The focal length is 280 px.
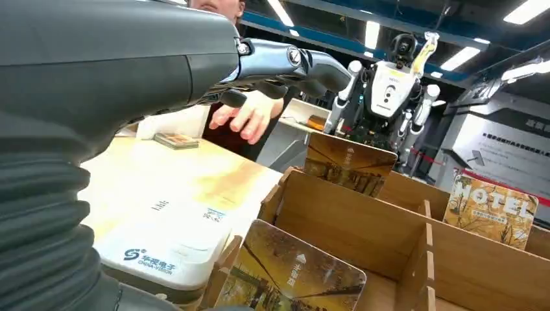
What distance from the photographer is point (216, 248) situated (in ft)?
0.752

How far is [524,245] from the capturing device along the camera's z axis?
16.8 cm

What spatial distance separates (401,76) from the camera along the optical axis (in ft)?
6.497

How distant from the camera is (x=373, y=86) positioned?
2.062 meters
